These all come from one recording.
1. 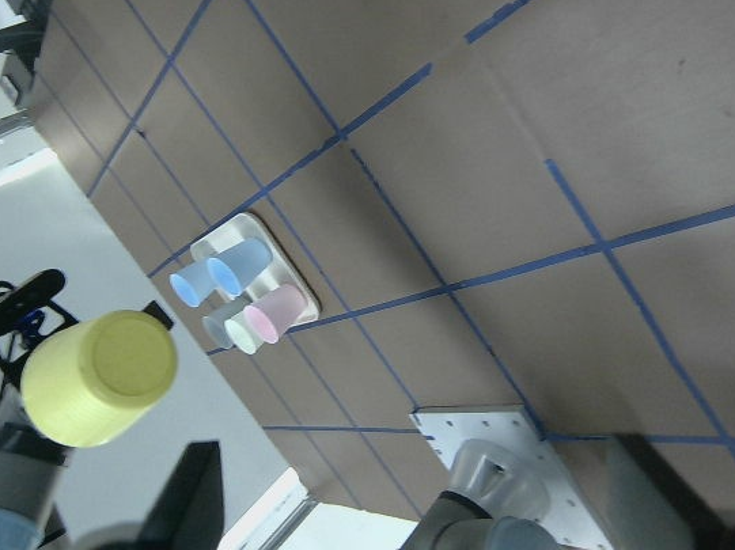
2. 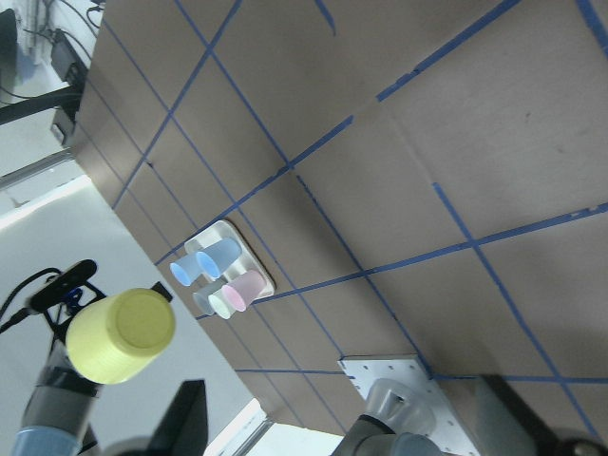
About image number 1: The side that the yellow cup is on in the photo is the left.
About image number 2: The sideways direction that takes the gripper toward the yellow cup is left.
